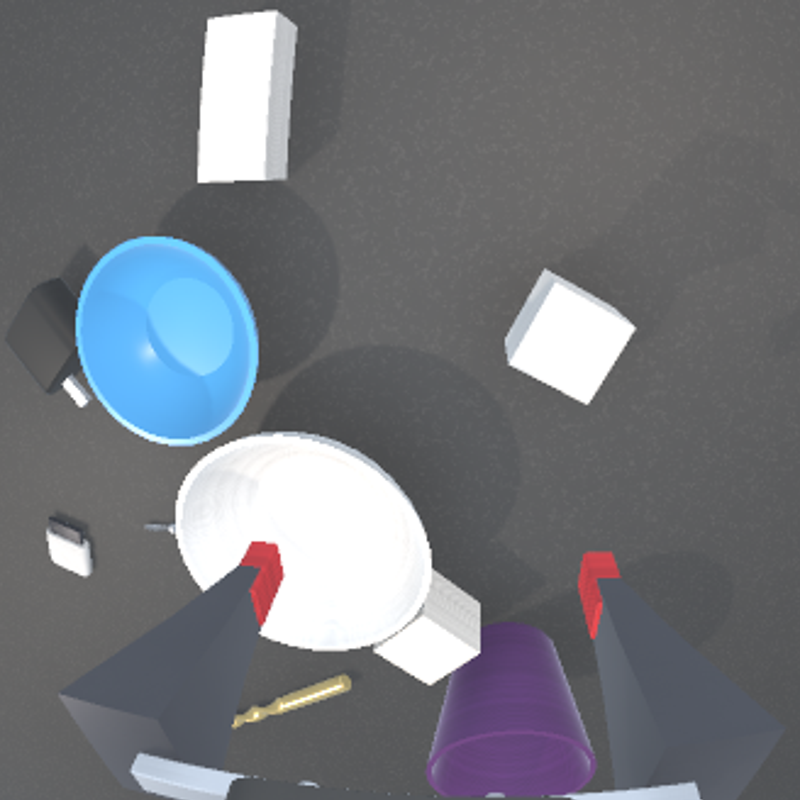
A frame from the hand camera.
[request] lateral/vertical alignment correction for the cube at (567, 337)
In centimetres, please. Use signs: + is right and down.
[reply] [+4.7, -5.7]
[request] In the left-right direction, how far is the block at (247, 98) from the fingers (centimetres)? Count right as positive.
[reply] -6.7
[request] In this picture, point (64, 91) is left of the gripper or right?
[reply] left
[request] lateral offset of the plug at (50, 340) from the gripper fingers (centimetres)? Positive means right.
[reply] -17.9
